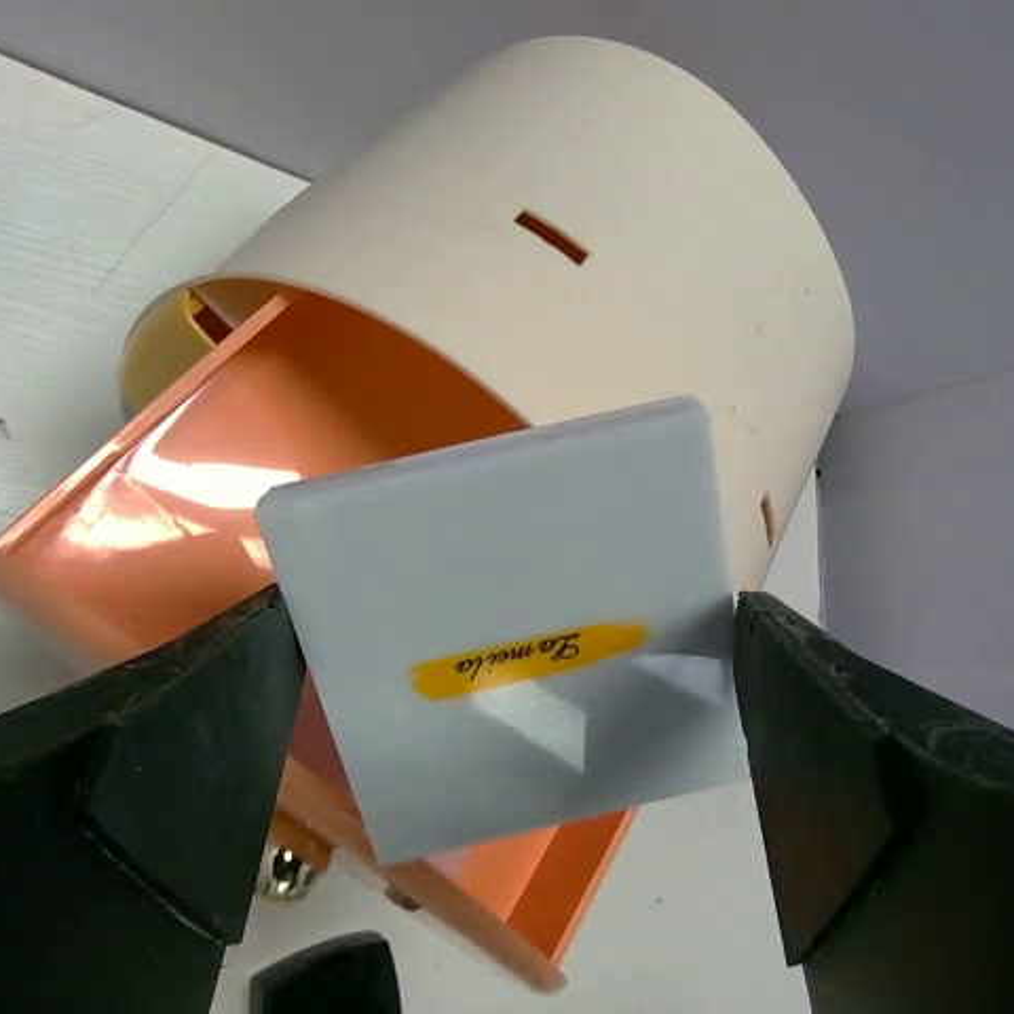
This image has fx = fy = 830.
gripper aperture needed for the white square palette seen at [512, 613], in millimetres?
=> about 72 mm
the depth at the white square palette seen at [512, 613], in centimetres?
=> about 13.9 cm
